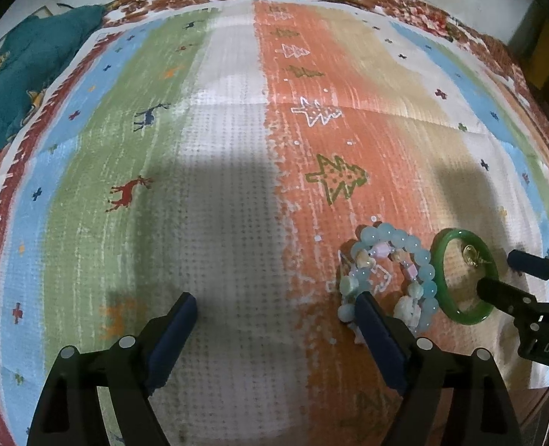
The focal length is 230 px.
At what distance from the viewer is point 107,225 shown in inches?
5.02

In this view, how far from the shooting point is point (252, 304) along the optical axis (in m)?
0.115

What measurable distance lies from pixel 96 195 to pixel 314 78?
0.733ft

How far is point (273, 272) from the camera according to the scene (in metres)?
0.123

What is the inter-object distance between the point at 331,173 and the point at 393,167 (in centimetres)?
5.3

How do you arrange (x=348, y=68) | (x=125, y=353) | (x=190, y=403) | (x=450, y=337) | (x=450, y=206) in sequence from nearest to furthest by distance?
(x=125, y=353) < (x=190, y=403) < (x=450, y=337) < (x=450, y=206) < (x=348, y=68)

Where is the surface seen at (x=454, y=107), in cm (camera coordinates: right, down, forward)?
(24.1, -16.1, 21.6)

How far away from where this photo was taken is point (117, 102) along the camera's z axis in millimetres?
184

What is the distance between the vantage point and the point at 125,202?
0.135 m

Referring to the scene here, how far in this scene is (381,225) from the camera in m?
0.137

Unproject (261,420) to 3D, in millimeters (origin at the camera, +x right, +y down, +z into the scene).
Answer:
(-7, 101, 88)

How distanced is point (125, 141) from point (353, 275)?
0.198 metres

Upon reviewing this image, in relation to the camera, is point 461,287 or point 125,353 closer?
point 125,353

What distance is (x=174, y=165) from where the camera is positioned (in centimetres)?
14.8

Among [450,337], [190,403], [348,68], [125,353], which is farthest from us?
[348,68]

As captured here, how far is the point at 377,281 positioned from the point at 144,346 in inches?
4.78

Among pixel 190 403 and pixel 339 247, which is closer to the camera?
pixel 190 403

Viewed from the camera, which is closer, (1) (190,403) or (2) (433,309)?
(1) (190,403)

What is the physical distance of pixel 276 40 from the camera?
0.242m

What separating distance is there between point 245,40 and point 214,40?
0.147 feet

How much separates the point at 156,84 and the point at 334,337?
27.2 cm

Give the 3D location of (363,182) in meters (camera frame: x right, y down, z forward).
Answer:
(0.061, -0.029, 0.151)

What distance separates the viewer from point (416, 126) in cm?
18.6
